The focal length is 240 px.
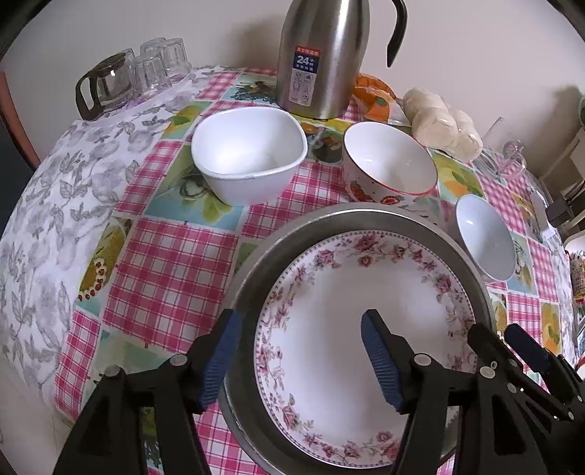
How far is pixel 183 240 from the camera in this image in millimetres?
221

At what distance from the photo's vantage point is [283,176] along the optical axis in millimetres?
207

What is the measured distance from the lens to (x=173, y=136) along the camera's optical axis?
0.292 m

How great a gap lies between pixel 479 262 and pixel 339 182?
0.210 meters

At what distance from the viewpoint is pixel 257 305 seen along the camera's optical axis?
146mm

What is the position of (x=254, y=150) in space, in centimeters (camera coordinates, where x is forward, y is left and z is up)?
(27.5, 4.6, 10.6)

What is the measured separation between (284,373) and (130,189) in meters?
0.271

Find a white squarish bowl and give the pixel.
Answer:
(249, 157)

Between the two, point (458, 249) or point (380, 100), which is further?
point (380, 100)

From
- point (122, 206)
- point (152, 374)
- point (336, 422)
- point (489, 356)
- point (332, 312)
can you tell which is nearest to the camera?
point (152, 374)

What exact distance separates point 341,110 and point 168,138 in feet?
0.886

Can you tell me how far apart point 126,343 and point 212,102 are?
371 millimetres

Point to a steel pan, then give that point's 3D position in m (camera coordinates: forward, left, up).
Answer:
[338, 216], at (0.180, -0.035, 0.016)

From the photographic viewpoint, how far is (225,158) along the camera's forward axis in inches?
10.35

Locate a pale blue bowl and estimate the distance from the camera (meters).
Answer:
(485, 238), 0.241 meters

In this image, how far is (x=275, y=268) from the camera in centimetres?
15.9

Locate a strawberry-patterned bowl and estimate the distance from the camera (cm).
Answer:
(388, 165), 28.2 cm

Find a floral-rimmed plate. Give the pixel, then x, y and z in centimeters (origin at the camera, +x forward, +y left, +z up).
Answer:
[338,327], at (17.1, -3.5, -6.9)

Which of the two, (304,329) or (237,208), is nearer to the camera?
(304,329)

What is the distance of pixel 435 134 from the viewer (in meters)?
0.313

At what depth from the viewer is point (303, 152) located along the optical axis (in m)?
0.207

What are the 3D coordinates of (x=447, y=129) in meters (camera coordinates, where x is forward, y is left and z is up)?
(0.297, -0.249, 0.181)
